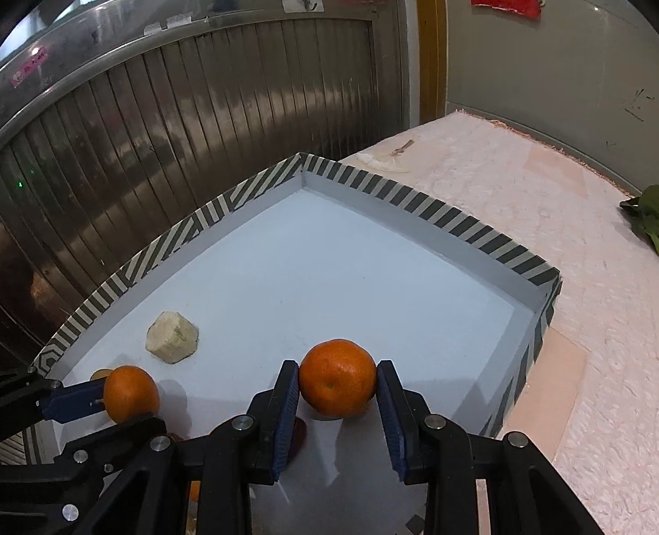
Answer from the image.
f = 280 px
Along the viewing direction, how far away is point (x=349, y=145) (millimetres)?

509 mm

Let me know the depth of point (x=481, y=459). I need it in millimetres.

57 mm

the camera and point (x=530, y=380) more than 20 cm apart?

No

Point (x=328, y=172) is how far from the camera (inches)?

8.8 in

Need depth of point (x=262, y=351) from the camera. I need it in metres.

0.147 m

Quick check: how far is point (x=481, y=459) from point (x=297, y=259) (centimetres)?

16.2 cm

